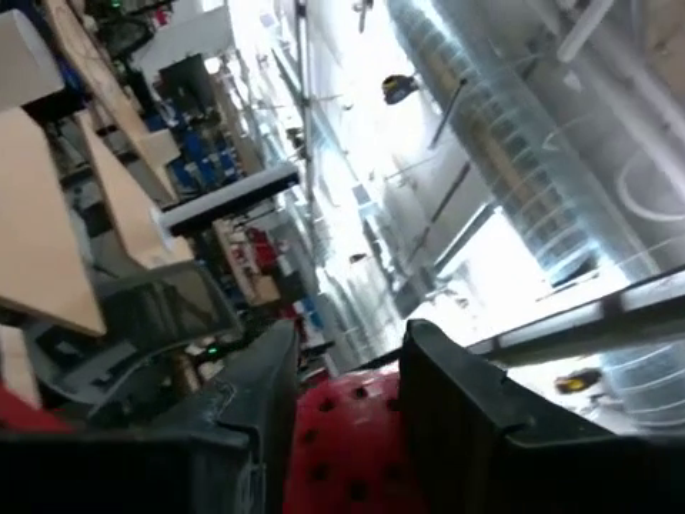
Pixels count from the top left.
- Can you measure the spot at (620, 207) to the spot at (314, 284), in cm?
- Roughly 370 cm.
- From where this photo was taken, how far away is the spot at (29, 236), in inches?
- It's about 41 in away.
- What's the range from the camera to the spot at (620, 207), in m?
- Maybe 2.42 m.
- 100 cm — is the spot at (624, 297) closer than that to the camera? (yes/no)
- no
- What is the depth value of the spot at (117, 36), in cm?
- About 342 cm from the camera.
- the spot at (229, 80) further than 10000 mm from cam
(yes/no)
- no
